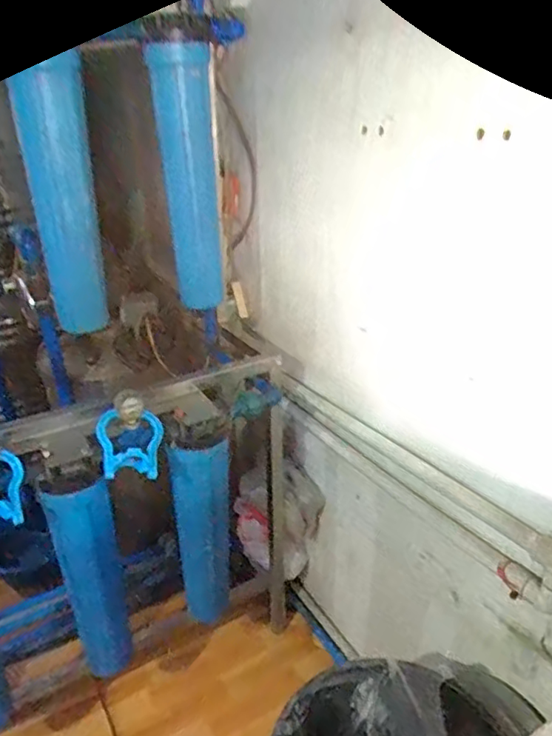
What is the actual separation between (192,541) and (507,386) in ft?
2.84

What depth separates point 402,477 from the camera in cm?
124.7

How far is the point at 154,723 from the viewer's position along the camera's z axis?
155.1 cm

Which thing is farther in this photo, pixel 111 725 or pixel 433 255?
pixel 111 725

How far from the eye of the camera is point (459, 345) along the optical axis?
39.89 inches

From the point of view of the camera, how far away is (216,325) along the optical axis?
162.8 centimetres

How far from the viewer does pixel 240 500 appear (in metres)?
1.72

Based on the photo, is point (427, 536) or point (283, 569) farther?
point (283, 569)

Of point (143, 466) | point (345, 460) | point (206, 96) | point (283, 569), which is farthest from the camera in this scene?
point (283, 569)

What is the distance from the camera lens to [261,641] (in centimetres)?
176.2

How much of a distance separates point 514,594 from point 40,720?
1.33 meters

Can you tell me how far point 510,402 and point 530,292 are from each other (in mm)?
178

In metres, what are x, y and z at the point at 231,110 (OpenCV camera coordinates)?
(-0.108, -0.623, 1.400)

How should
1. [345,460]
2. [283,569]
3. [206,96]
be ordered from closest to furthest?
[206,96], [345,460], [283,569]

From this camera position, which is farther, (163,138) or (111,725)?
(111,725)

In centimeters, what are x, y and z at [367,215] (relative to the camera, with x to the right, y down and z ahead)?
(17.9, -29.9, 113.1)

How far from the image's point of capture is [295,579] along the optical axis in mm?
1822

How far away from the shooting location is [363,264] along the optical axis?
1.19 meters

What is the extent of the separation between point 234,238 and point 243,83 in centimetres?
38.3

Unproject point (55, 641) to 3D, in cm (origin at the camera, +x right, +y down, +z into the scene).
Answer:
(-65.9, 81.8, 172.8)

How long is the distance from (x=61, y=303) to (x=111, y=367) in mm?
465

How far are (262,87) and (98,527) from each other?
104.0cm

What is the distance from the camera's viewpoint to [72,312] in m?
1.31
